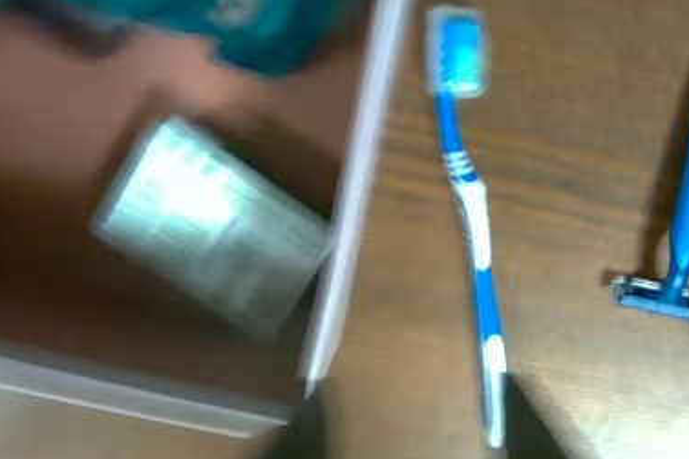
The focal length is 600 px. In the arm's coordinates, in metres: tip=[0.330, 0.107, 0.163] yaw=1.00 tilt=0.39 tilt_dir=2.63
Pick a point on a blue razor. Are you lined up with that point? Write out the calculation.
Blue razor: at (666, 297)
Where the gripper would land: (409, 253)
Offset right in the picture ≈ 0.112 m
Offset up in the picture ≈ -0.016 m
Picture right, in the arm's axes = (cos(yaw), sin(yaw)) = (cos(1.00), sin(1.00)) = (0.540, 0.841)
Picture up, in the arm's axes = (-sin(yaw), cos(yaw)) = (-0.841, 0.540)
Move = offset right * picture right + offset up * picture up = 0.112 * (0.540, 0.841) + (-0.016) * (-0.841, 0.540) = (0.074, 0.086) m
New position = tip + move = (0.330, 0.107) + (0.074, 0.086) = (0.404, 0.193) m
Length of the move = sqrt(0.074^2 + 0.086^2) = 0.113 m
Lined up (within 0.02 m)? 0.113 >= 0.02, so no
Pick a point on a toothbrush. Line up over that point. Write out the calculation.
Toothbrush: at (459, 59)
Where the gripper would land: (409, 253)
Offset right in the picture ≈ 0.021 m
Offset up in the picture ≈ 0.086 m
Picture right, in the arm's axes = (cos(yaw), sin(yaw)) = (cos(1.00), sin(1.00)) = (0.540, 0.841)
Picture up, in the arm's axes = (-sin(yaw), cos(yaw)) = (-0.841, 0.540)
Move = offset right * picture right + offset up * picture up = 0.021 * (0.540, 0.841) + 0.086 * (-0.841, 0.540) = (-0.061, 0.064) m
New position = tip + move = (0.330, 0.107) + (-0.061, 0.064) = (0.269, 0.171) m
Length of the move = sqrt((-0.061)^2 + 0.064^2) = 0.088 m
Already lined up (within 0.02 m)? 0.088 >= 0.02, so no
